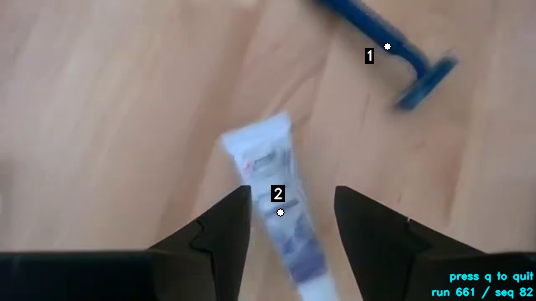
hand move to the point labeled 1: right: 5.3 centimetres, up: 6.0 centimetres and forward: 6.0 centimetres
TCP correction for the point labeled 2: left: 0.5 centimetres and down: 2.0 centimetres
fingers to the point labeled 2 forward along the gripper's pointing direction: 2.2 centimetres
